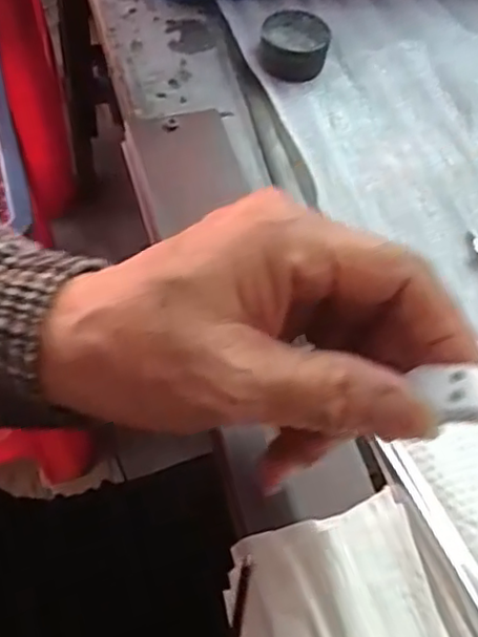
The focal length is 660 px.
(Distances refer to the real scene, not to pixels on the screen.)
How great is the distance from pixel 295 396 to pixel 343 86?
0.247 metres

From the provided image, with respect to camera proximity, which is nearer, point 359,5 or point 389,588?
point 389,588

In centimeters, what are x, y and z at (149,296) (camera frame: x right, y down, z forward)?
(-2.4, -0.6, 17.2)

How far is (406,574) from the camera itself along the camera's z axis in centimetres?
23.0

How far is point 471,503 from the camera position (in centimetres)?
24.3

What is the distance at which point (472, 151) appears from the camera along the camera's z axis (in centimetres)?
34.6

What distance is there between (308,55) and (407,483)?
22.8cm

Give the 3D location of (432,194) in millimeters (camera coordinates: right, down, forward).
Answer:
(94, -61, 325)

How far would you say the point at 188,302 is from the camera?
0.170 m

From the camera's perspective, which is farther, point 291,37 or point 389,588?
point 291,37

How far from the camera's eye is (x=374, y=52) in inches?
14.96

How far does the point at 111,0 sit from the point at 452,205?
9.23 inches

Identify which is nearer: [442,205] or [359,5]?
[442,205]

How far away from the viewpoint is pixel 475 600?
0.748 feet

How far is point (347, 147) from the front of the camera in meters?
0.339

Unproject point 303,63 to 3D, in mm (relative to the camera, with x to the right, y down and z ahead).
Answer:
(35, -140, 353)

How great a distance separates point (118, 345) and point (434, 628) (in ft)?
0.464

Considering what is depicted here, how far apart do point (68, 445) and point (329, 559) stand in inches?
23.56

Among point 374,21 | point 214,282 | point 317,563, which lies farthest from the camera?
point 374,21

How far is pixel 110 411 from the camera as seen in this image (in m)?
0.180

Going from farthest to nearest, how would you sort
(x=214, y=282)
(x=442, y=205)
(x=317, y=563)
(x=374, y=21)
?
(x=374, y=21), (x=442, y=205), (x=317, y=563), (x=214, y=282)

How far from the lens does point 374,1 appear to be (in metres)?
0.409

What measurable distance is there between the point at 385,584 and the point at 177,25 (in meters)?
0.313
